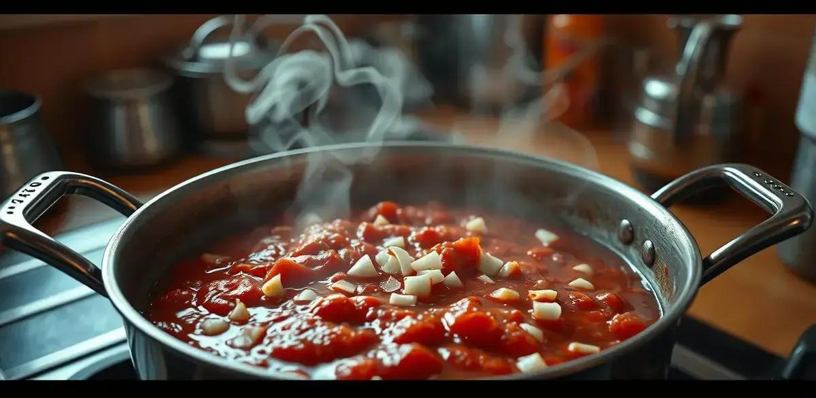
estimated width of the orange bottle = 7 centimeters.
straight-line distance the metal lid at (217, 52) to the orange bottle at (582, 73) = 51 centimeters.
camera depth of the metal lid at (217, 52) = 140 centimeters.
